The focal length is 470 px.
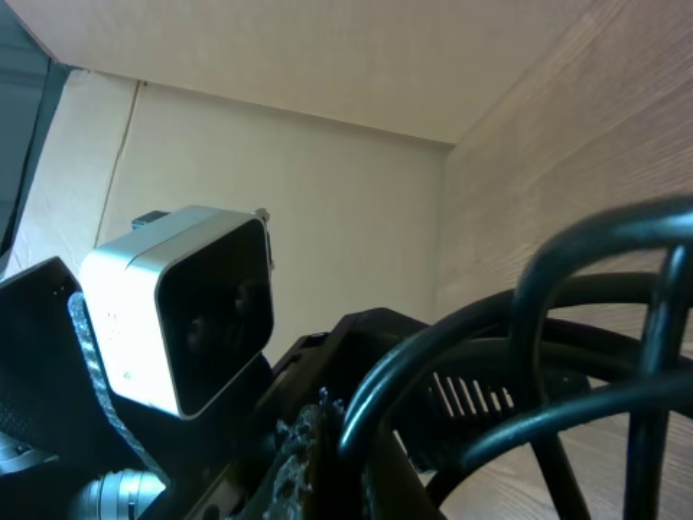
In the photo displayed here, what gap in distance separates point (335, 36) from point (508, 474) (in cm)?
62.5

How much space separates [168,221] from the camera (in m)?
0.126

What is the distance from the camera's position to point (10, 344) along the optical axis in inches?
6.00

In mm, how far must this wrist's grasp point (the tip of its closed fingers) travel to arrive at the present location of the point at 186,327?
49

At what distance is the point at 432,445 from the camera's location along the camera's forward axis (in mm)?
169

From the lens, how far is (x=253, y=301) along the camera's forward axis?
0.448ft

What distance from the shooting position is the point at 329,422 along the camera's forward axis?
8.4 cm

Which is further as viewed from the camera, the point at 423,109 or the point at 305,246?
the point at 305,246

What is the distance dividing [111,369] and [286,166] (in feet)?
2.903

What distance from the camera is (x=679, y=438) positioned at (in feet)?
1.114

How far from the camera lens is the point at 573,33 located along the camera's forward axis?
0.549m

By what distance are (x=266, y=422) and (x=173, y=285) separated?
0.190 ft

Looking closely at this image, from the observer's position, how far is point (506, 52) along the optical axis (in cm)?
63.1

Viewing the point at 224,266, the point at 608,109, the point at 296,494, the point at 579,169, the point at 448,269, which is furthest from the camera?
the point at 448,269

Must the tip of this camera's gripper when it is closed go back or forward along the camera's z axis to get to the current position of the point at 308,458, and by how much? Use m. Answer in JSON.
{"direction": "back", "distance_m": 0.026}

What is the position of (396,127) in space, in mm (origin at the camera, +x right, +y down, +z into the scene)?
(98, -259, 917)

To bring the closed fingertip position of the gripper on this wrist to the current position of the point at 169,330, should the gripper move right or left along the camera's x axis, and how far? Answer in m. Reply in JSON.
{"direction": "left", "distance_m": 0.043}

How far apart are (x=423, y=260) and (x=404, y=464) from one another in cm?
93.7

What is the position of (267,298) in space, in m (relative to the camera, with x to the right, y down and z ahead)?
(-0.024, 0.012, 0.142)

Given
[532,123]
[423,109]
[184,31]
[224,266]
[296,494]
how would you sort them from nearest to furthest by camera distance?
1. [296,494]
2. [224,266]
3. [532,123]
4. [184,31]
5. [423,109]

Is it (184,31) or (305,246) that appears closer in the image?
(184,31)

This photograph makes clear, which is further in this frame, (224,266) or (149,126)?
(149,126)

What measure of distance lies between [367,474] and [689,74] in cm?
44.5

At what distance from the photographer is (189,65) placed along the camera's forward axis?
31.48 inches

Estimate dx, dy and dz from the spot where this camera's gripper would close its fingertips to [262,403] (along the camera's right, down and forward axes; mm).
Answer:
(-29, 13, 59)

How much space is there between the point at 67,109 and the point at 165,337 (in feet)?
3.421

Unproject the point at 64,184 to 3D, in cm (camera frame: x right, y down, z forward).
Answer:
(-55.4, -14.9, 92.4)
